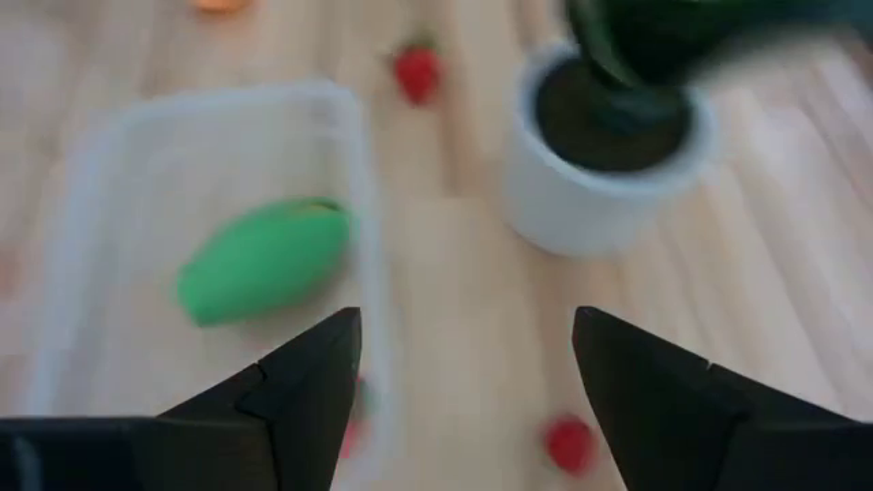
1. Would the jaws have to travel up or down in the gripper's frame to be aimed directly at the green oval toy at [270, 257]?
Down
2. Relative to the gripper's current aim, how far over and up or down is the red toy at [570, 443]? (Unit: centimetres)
5.0 cm right, 9.7 cm down
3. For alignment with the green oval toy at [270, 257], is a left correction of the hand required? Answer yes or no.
Yes
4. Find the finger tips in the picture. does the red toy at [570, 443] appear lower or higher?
Lower
